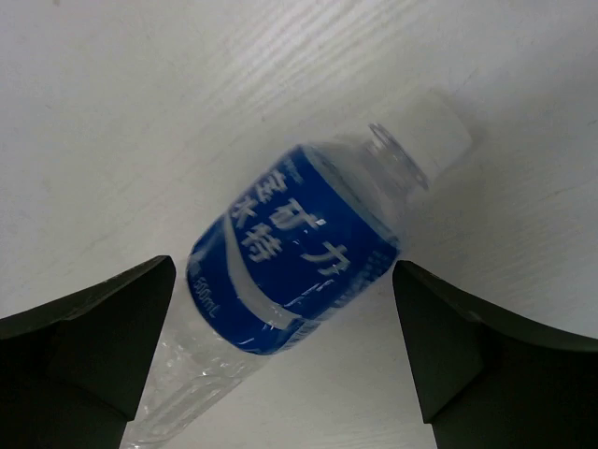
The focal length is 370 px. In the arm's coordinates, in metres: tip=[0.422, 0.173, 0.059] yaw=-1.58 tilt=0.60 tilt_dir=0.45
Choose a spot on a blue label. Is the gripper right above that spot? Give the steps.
Blue label: at (290, 254)
Where the gripper would land: (283, 270)
Offset right in the picture ≈ 0.007 m
Offset up in the picture ≈ 0.014 m
Picture right, in the arm's axes = (cos(yaw), sin(yaw)) = (cos(-1.58), sin(-1.58)) = (-0.009, -1.000)
Picture up, in the arm's axes = (-sin(yaw), cos(yaw)) = (1.000, -0.009)
Move = offset right × picture right + offset up × picture up = 0.007 × (-0.009, -1.000) + 0.014 × (1.000, -0.009) = (0.014, -0.007) m
New position = tip + move = (0.422, 0.173) + (0.014, -0.007) = (0.436, 0.166) m
Distance to move = √(0.014² + (-0.007)²) = 0.016 m
Lined up (within 0.02 m)? 0.016 < 0.02, so yes
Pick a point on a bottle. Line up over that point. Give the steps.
Bottle: at (310, 234)
Where the gripper would land: (283, 270)
Offset right in the picture ≈ 0.014 m
Offset up in the picture ≈ 0.022 m
Picture right, in the arm's axes = (cos(yaw), sin(yaw)) = (cos(-1.58), sin(-1.58)) = (-0.009, -1.000)
Picture up, in the arm's axes = (-sin(yaw), cos(yaw)) = (1.000, -0.009)
Move = offset right × picture right + offset up × picture up = 0.014 × (-0.009, -1.000) + 0.022 × (1.000, -0.009) = (0.022, -0.014) m
New position = tip + move = (0.422, 0.173) + (0.022, -0.014) = (0.444, 0.159) m
Distance to move = √(0.022² + (-0.014)²) = 0.026 m
Already lined up (within 0.02 m)? 0.026 ≥ 0.02, so no
